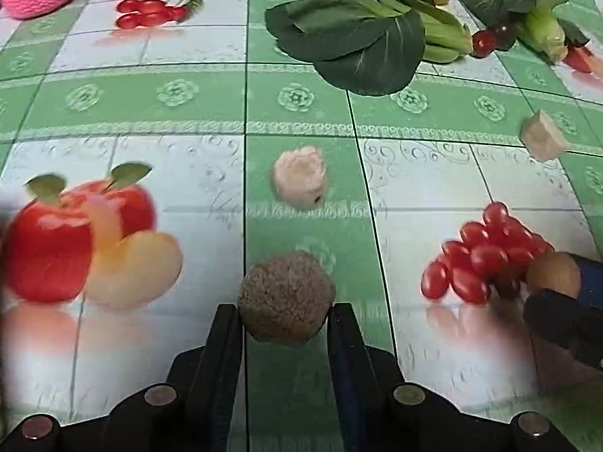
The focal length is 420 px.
**Question:** Measured side to side, is the rough grey-brown ball larger than 4.2 cm?
**Answer:** no

**Question:** At what distance from the camera does the rough grey-brown ball appear, in centimetres? A rough figure will do.
**Answer:** Its depth is about 11 cm.

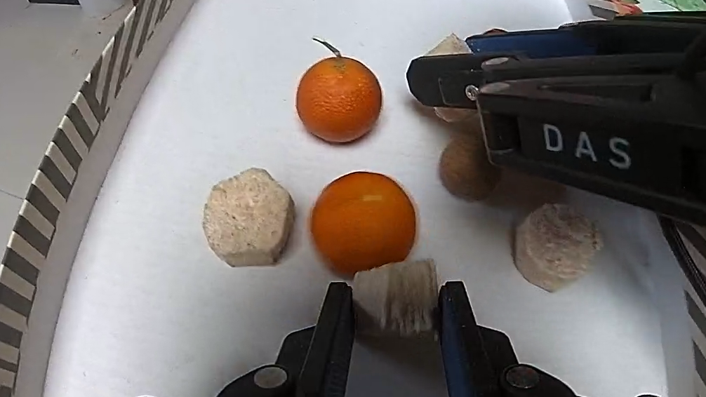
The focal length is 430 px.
**Question:** Measured side to side, is the beige block larger than 5 cm?
**Answer:** no

**Question:** At what distance from the camera does the beige block appear, in centimetres? A rough figure will do.
**Answer:** Its depth is about 11 cm.

